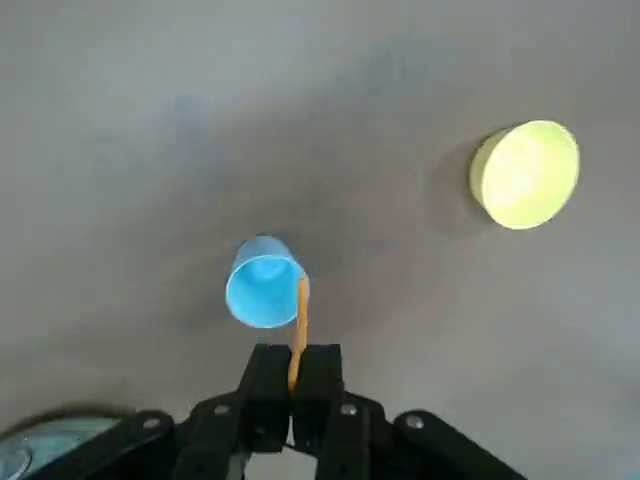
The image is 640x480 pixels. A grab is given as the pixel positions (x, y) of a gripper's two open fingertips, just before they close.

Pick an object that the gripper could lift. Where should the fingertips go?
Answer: [[522, 153], [531, 100]]

